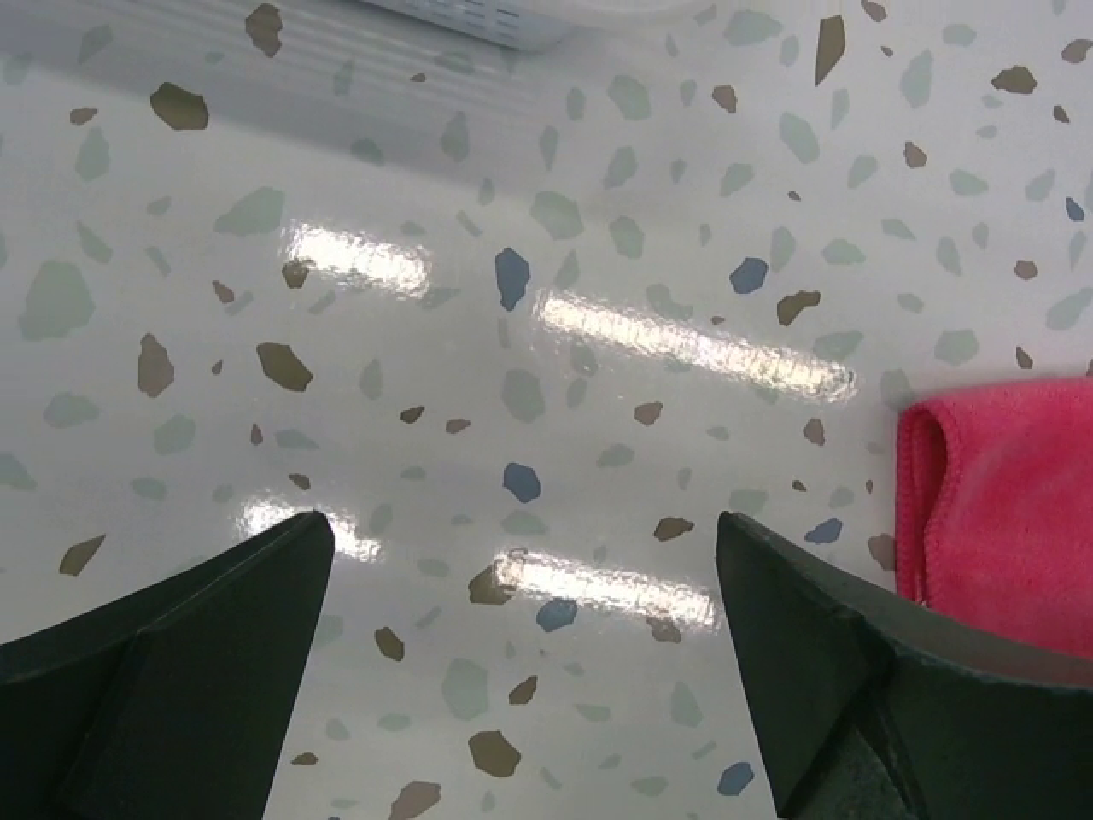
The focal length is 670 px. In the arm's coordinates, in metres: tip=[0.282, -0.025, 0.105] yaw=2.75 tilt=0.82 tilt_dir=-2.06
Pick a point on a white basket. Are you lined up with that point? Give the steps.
White basket: at (506, 26)
Going straight down, the gripper lands at: (503, 474)
Gap right in the image ≈ -0.001 m
Gap up in the image ≈ 0.141 m
Image right, in the arm's axes = (cos(yaw), sin(yaw)) = (cos(2.75), sin(2.75)) = (-0.924, 0.382)
Image up, in the arm's axes = (-sin(yaw), cos(yaw)) = (-0.382, -0.924)
Move = gap right × image right + gap up × image up = -0.001 × (-0.924, 0.382) + 0.141 × (-0.382, -0.924) = (-0.053, -0.131) m
Target = tip + move = (0.282, -0.025) + (-0.053, -0.131) = (0.229, -0.156) m
Distance to move = √((-0.053)² + (-0.131)²) = 0.141 m
Lined up (within 0.02 m)? 0.141 ≥ 0.02, so no
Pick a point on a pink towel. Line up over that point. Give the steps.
Pink towel: at (993, 460)
Going straight down, the gripper lands at: (503, 474)
Gap right in the image ≈ 0.182 m
Gap up in the image ≈ 0.005 m
Image right, in the arm's axes = (cos(yaw), sin(yaw)) = (cos(2.75), sin(2.75)) = (-0.924, 0.382)
Image up, in the arm's axes = (-sin(yaw), cos(yaw)) = (-0.382, -0.924)
Move = gap right × image right + gap up × image up = 0.182 × (-0.924, 0.382) + 0.005 × (-0.382, -0.924) = (-0.170, 0.065) m
Target = tip + move = (0.282, -0.025) + (-0.170, 0.065) = (0.112, 0.040) m
Distance to move = √((-0.170)² + 0.065²) = 0.182 m
Lined up already (within 0.02 m)? 0.182 ≥ 0.02, so no
